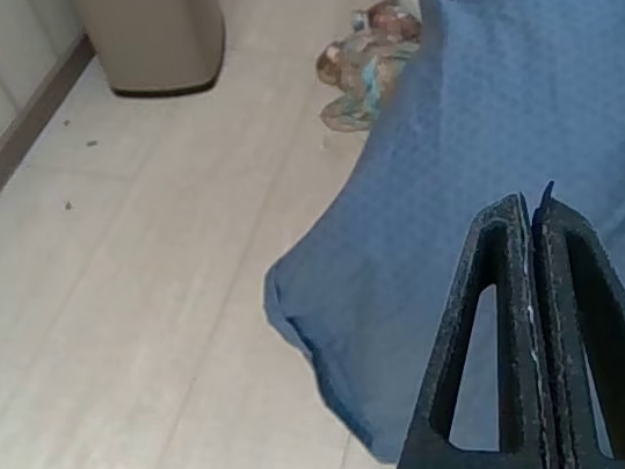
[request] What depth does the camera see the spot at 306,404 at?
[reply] 104.9 cm
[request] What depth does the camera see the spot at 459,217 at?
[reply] 32.1 cm
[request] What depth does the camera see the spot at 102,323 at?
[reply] 118.2 cm
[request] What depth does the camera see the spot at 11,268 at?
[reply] 126.1 cm
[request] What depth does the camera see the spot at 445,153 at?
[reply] 31.8 cm
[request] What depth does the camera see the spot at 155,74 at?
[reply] 141.1 cm
